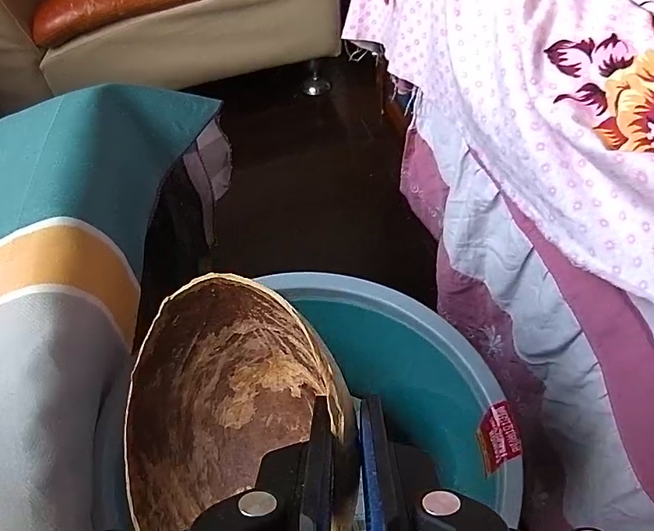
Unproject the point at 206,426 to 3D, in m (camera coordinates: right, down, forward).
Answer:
(-0.045, 0.058, 0.165)

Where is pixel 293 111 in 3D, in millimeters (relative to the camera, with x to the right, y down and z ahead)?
(-85, -387, 1161)

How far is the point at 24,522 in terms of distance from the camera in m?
0.163

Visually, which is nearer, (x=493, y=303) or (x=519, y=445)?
(x=519, y=445)

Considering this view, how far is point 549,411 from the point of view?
0.355 m

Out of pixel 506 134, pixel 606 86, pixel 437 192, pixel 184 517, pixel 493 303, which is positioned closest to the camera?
pixel 184 517

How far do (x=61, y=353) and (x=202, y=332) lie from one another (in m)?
0.112

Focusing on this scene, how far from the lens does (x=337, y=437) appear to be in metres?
0.109

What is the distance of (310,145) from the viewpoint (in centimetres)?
109.2

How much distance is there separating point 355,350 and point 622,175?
0.208 meters

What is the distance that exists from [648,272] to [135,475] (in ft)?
0.829

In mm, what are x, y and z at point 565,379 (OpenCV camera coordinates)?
(181, 85, 324)

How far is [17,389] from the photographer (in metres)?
0.201

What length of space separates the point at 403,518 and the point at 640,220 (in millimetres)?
215

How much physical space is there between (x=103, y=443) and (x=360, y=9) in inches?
21.66

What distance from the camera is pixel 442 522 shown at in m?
0.070

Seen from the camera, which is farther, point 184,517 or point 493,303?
point 493,303

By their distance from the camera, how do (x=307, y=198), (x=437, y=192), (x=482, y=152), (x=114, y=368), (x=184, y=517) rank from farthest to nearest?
(x=307, y=198)
(x=437, y=192)
(x=482, y=152)
(x=114, y=368)
(x=184, y=517)

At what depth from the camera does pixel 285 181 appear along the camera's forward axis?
1.038 metres

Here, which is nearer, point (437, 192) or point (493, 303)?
point (493, 303)

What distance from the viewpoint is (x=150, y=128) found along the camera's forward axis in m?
0.391

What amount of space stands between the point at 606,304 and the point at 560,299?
2.20 inches

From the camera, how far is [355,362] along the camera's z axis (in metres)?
0.341
